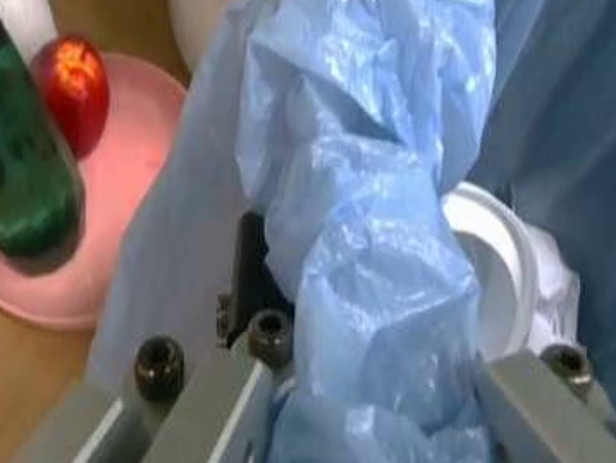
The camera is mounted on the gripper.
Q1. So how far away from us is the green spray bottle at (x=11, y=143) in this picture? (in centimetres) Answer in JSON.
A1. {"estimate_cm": 36.2}

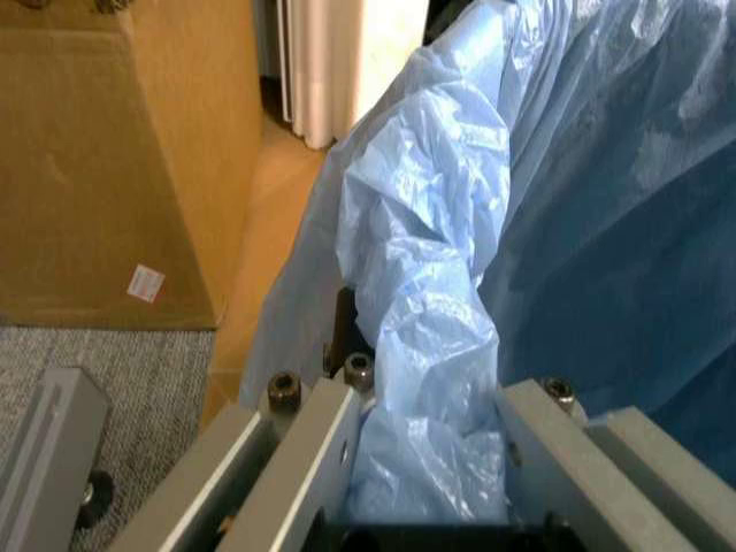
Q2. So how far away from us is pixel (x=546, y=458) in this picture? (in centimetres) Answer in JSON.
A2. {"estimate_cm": 7.3}

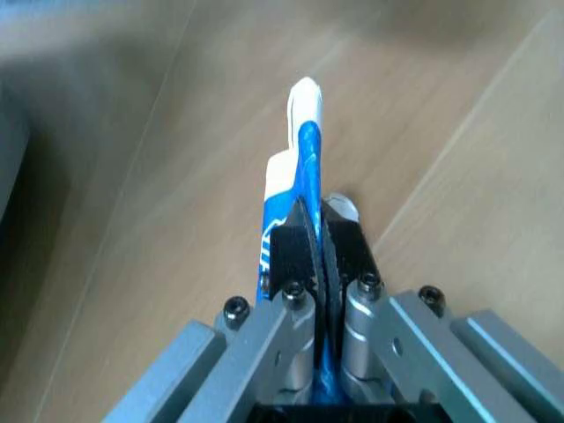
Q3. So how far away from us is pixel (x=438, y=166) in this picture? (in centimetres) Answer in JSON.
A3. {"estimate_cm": 22.5}

